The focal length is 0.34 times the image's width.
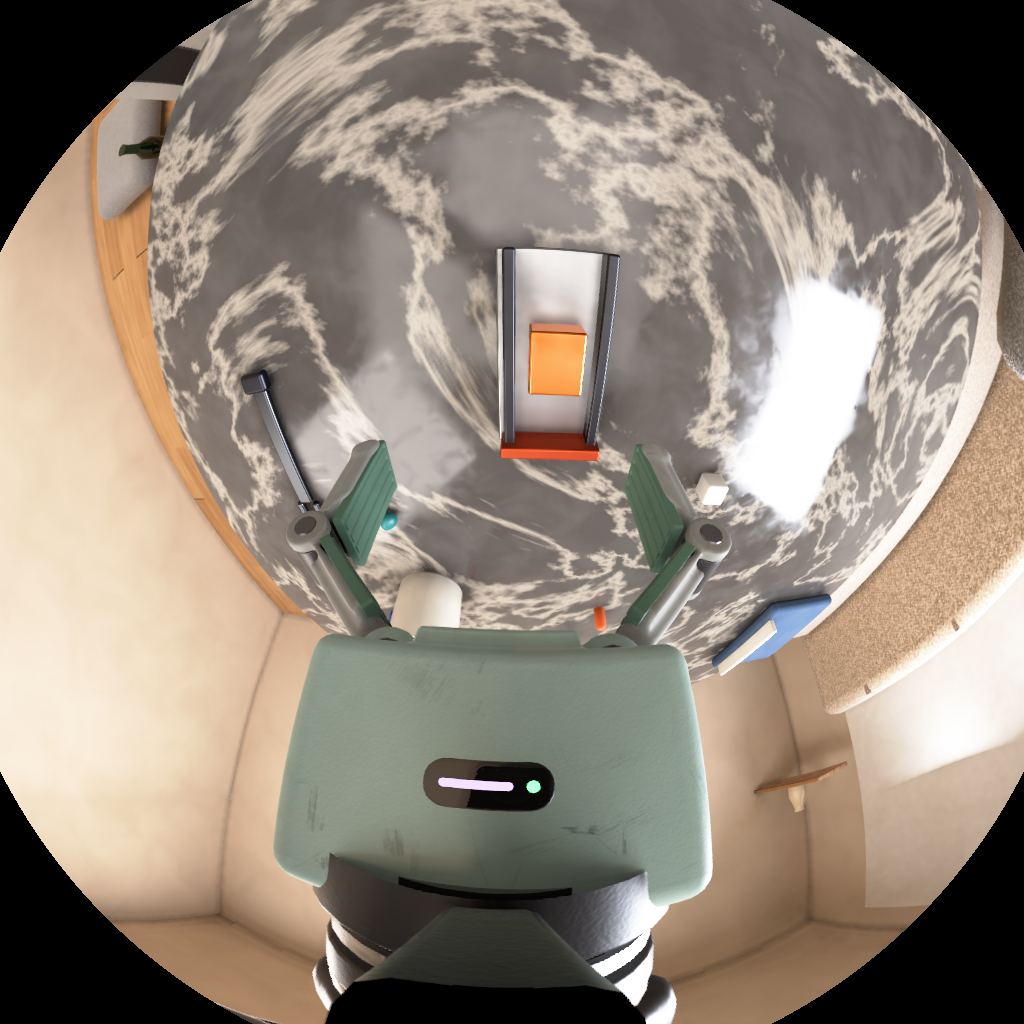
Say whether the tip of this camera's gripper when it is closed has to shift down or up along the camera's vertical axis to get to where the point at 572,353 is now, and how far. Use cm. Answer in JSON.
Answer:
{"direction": "up", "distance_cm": 8.0}

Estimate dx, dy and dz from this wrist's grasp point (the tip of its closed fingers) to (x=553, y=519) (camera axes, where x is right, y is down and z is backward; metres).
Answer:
(0.044, 0.027, -0.224)

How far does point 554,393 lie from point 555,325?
4.6 cm

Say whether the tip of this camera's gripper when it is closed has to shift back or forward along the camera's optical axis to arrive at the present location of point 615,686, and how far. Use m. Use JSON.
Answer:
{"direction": "back", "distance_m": 0.085}

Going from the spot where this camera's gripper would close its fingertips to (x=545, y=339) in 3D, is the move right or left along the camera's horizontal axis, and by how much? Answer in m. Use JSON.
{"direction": "right", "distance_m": 0.021}

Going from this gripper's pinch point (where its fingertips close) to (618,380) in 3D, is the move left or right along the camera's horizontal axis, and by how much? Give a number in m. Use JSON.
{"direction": "right", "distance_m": 0.084}

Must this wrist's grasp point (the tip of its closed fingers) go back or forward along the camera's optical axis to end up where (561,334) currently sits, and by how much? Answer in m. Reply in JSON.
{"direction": "forward", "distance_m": 0.056}

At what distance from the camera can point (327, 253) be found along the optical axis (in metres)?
0.174

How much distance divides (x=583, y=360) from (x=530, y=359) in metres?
0.034

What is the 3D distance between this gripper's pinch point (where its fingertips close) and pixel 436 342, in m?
0.153

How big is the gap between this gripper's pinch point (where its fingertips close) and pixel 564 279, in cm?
14.2

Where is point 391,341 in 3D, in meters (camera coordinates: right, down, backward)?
(-0.091, -0.129, -0.229)

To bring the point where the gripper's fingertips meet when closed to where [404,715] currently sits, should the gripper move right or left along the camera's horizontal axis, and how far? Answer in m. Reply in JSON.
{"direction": "left", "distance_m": 0.016}

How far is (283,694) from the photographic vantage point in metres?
1.892

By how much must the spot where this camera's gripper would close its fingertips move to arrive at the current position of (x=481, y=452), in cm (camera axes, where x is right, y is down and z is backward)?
(-2.6, -3.3, -16.6)

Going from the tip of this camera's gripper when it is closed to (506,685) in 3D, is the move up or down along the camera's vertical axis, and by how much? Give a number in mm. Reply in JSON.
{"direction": "down", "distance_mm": 47}

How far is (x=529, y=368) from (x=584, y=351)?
3.7cm

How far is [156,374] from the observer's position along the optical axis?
90.3 centimetres

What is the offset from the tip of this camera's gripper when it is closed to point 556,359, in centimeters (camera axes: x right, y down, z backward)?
(2.9, -7.7, -6.8)

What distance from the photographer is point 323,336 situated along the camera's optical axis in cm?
22.1
